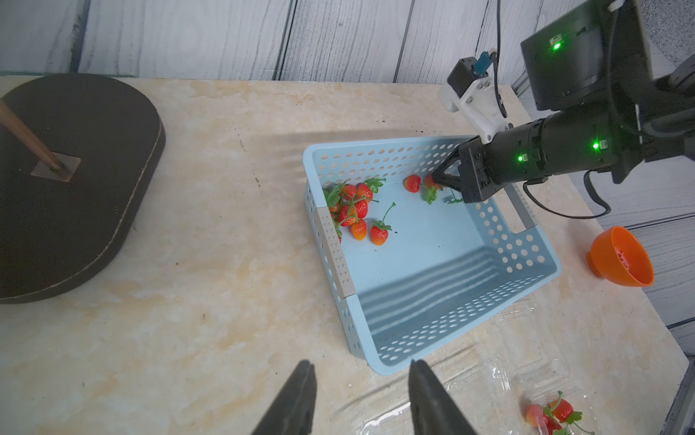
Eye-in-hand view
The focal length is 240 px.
Q1. which one is more distant pixel (234, 320) or pixel (530, 400)
A1. pixel (530, 400)

Q2. Length of the straight line joining pixel (604, 421) and pixel (224, 250), in m?
A2. 0.573 metres

Q3. camera to pixel (604, 421) distance pls
Report lengths in m.
A3. 0.358 metres

Q4. please estimate depth for pixel (514, 390)
Report lengths in m.
A4. 0.319 metres

Q5. How far into the scene is pixel (172, 68), counting from the camera, in m?
A5. 0.305 metres

Q6. How far away from the viewer does pixel (343, 366) sit, in m?
A6. 0.255 metres

